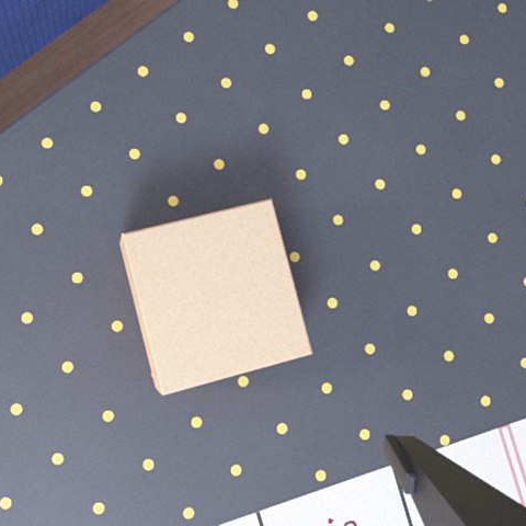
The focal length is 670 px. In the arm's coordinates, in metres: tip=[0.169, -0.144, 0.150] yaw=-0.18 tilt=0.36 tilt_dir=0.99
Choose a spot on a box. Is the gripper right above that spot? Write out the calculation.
Box: pixel (214, 296)
Where the gripper would land: (109, 380)
Offset right in the picture ≈ 0.040 m
Offset up in the picture ≈ 0.034 m
Picture right, in the arm's axes = (cos(yaw), sin(yaw)) = (cos(-0.18), sin(-0.18)) = (0.984, -0.179)
Picture up, in the arm's axes = (-sin(yaw), cos(yaw)) = (0.179, 0.984)
Move = offset right · picture right + offset up · picture up = 0.040 · (0.984, -0.179) + 0.034 · (0.179, 0.984) = (0.045, 0.026) m
Goal = tip + move = (0.169, -0.144) + (0.045, 0.026) = (0.214, -0.118) m
Length of the move = √(0.045² + 0.026²) = 0.052 m
Lined up (within 0.02 m)? 0.052 ≥ 0.02, so no
